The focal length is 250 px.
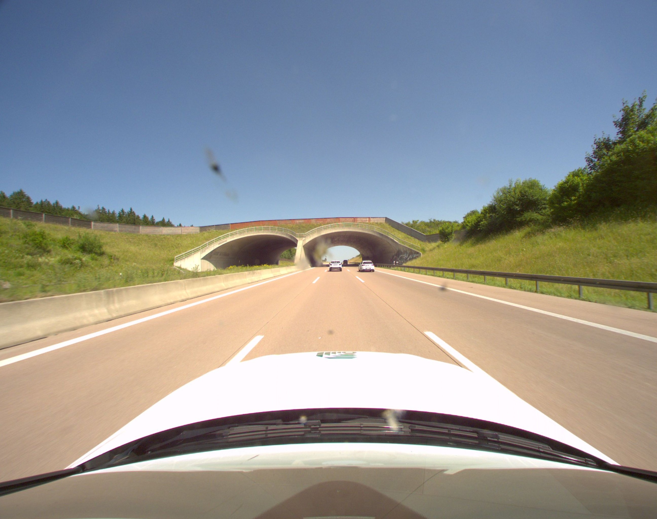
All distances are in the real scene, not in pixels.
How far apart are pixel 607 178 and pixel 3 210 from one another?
71.0 m

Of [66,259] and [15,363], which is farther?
[66,259]

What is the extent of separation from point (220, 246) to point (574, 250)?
57.2 m

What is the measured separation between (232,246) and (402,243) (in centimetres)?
4102

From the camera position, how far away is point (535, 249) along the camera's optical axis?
1858 centimetres

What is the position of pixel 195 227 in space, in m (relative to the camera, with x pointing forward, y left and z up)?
(62.45, 34.94, 7.72)

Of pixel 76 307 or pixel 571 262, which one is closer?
pixel 76 307

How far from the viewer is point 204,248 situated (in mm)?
52009

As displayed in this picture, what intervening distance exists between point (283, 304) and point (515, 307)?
7434 mm

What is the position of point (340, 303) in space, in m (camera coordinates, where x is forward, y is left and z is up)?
(8.64, -0.26, -1.60)

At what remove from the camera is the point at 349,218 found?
62.8 metres

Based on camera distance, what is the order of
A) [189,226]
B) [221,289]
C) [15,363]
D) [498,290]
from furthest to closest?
[189,226] → [221,289] → [498,290] → [15,363]

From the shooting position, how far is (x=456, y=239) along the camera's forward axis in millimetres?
39937

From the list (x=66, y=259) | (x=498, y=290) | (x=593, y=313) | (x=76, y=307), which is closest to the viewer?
(x=76, y=307)

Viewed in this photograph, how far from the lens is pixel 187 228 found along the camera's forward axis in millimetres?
61404

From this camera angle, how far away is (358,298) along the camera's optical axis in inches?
386

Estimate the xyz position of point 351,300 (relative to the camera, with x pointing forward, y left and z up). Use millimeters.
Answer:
(9293, -702, -1599)

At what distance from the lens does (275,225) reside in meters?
62.5

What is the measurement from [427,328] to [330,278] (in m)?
15.2

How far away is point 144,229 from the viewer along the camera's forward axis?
185 feet

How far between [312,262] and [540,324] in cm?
7062

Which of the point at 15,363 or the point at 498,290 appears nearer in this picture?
the point at 15,363

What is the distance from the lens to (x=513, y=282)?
12944 millimetres
